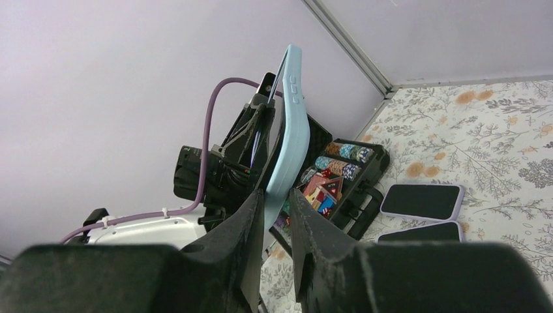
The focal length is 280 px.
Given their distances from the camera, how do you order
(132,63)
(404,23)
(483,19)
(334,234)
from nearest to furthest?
(334,234) < (483,19) < (404,23) < (132,63)

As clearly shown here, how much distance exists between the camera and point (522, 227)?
39.1 cm

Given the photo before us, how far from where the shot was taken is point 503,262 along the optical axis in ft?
0.11

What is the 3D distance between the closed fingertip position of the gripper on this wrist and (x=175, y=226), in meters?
0.30

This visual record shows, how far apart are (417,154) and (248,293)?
63.3cm

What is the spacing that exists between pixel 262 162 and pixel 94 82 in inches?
24.37

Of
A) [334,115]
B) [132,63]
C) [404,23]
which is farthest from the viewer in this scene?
[334,115]

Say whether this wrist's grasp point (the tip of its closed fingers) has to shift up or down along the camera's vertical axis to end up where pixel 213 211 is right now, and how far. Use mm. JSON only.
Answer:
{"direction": "down", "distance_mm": 54}

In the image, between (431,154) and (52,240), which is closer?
(431,154)

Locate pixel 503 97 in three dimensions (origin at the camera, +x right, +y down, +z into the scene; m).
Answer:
(0.440, -0.122, 0.548)

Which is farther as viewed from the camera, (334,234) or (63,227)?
(63,227)

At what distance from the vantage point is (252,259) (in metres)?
0.09

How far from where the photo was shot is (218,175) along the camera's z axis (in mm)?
368

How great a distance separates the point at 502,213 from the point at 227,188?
411 mm

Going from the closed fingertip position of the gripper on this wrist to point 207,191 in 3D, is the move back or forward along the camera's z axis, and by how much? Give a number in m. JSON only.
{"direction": "forward", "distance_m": 0.226}

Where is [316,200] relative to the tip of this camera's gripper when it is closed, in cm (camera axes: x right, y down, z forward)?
(9.0, 7.9, 52.7)

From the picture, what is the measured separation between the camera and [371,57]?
856mm

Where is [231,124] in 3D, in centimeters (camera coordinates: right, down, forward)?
(-13.7, -9.9, 80.5)

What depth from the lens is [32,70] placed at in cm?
64.2

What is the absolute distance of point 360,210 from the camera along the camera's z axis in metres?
0.62

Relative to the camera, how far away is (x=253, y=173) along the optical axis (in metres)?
0.30

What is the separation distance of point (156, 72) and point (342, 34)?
53.2cm

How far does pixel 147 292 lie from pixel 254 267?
0.220 feet

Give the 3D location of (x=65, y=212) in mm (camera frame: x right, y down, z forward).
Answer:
(-550, 137, 718)

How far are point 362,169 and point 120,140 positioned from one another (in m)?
0.61

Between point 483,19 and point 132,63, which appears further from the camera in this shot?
point 132,63

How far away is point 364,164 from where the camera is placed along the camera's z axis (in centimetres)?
65.2
